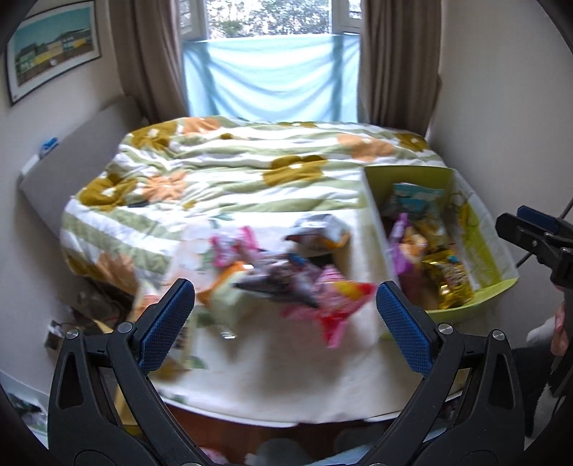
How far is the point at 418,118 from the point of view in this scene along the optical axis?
1.22 meters

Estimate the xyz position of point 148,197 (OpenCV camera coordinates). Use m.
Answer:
(-0.629, -0.099, 0.858)

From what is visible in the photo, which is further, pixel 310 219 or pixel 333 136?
pixel 333 136

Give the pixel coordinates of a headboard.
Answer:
(71, 161)

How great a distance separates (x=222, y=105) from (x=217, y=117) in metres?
0.28

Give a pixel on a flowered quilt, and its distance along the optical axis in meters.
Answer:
(232, 172), 0.950 meters

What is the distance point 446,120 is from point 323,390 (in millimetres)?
1477

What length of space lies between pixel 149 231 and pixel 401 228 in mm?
833

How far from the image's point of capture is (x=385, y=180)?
42.3 centimetres

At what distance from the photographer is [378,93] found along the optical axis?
1.15 m

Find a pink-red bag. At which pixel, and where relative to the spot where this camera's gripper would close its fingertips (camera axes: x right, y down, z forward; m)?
(333, 301), offset (0.064, 0.078, 0.154)

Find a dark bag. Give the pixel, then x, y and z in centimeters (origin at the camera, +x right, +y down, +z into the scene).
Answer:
[279, 276], at (-0.9, 7.2, 27.3)

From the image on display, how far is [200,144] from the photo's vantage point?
1077 millimetres

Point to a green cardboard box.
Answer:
(494,286)

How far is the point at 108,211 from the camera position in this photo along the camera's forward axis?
0.74 meters

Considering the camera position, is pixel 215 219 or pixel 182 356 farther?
pixel 215 219

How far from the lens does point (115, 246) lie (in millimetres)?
673

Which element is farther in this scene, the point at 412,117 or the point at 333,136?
the point at 412,117

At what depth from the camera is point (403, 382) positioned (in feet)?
0.77

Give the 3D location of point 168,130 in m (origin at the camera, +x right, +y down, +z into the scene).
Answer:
(-0.693, -0.523, 1.087)

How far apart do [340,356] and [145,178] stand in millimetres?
1072

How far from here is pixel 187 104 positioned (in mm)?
1322
